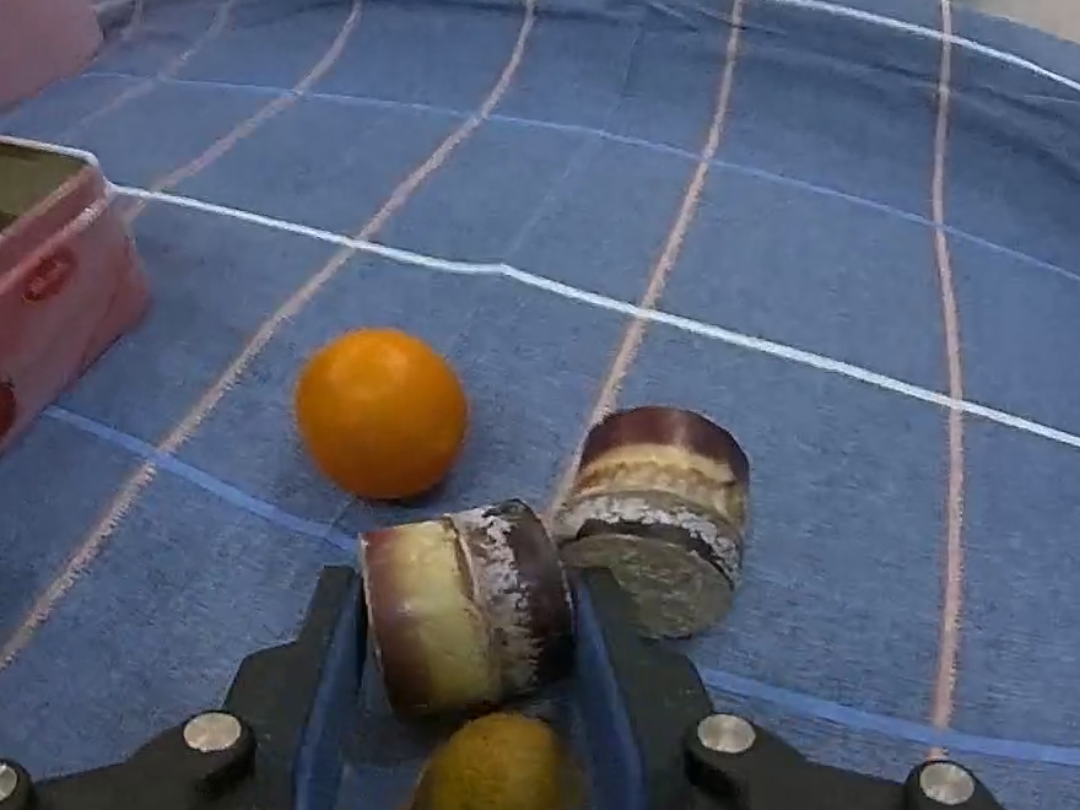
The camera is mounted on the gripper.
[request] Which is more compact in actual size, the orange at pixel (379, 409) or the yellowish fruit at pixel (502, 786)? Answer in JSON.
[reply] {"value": "yellowish fruit"}
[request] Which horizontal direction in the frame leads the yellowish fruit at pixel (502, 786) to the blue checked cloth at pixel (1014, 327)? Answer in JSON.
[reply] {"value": "right"}
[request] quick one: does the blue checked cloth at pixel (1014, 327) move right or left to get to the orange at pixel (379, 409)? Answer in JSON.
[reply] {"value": "left"}
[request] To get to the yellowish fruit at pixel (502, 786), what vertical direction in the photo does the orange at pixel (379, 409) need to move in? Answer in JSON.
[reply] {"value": "down"}
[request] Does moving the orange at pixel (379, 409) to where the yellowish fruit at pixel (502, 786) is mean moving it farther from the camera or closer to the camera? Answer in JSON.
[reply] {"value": "closer"}
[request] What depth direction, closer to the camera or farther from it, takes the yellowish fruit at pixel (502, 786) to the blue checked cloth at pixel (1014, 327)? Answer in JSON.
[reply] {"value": "farther"}
